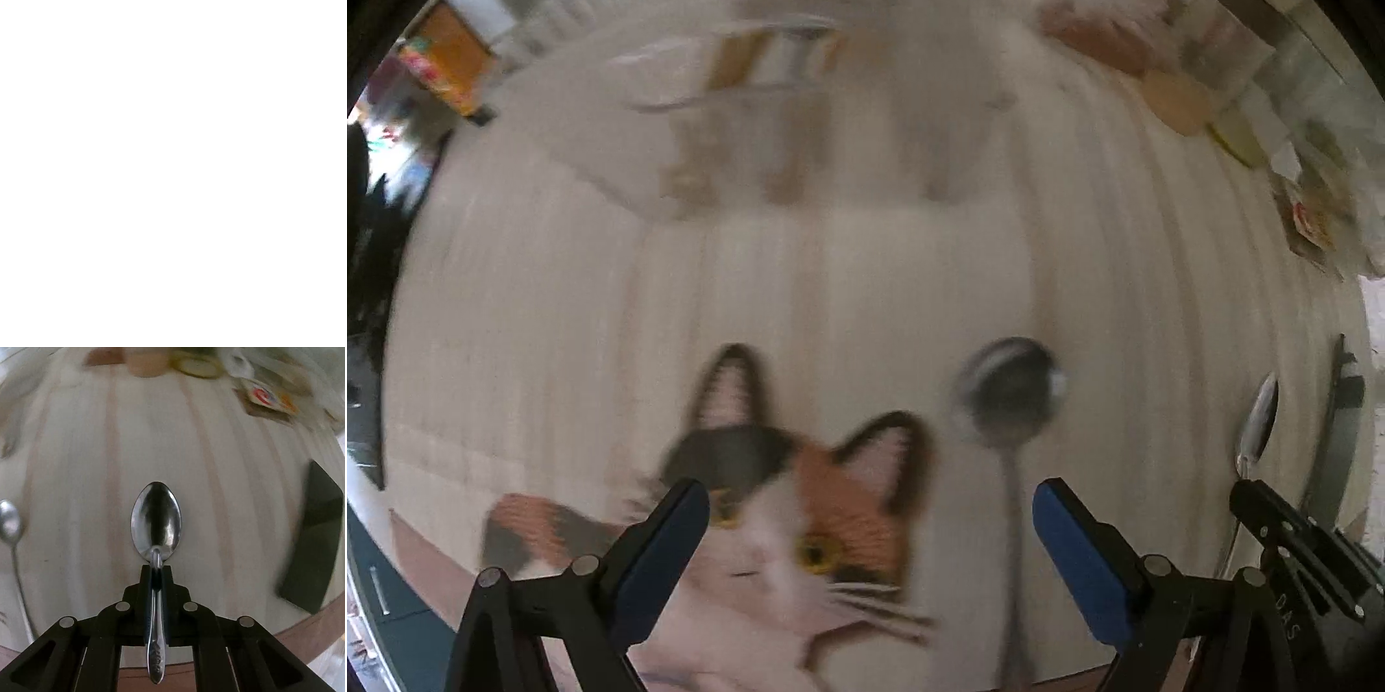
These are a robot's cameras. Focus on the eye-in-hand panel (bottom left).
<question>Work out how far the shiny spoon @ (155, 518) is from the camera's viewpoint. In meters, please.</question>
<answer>0.125</answer>
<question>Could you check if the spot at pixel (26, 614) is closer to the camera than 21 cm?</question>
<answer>yes</answer>
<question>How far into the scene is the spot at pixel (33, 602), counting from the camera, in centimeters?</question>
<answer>11.3</answer>
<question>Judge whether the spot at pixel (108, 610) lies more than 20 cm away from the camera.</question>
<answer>no</answer>
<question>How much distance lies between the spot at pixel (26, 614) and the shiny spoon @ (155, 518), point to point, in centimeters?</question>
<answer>15.1</answer>
